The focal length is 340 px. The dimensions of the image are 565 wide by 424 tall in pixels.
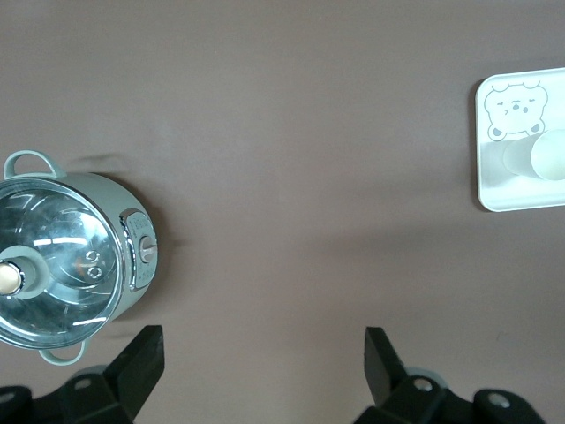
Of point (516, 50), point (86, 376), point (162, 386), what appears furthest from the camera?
point (162, 386)

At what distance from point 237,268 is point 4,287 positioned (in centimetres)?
31.8

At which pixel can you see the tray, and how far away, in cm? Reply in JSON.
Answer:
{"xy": [494, 190], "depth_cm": 57.5}

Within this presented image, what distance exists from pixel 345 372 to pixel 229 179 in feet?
1.328

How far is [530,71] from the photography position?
552 mm

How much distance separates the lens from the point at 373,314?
60.7 centimetres

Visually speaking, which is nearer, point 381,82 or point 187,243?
point 381,82

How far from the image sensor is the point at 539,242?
1.929ft

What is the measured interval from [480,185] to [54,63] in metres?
0.735

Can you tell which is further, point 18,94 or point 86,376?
point 18,94

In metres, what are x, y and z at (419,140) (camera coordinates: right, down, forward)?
(0.224, -0.125, 0.568)

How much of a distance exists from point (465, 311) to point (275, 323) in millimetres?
339

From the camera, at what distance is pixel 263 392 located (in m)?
0.629

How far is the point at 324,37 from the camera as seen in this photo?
549mm

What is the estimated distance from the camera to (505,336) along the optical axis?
2.001ft

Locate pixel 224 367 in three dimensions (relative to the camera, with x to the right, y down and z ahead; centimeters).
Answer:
(-11.1, 27.8, 62.4)

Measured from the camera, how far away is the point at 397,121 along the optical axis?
56.4cm

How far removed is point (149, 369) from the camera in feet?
0.446

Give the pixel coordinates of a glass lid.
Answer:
(71, 256)
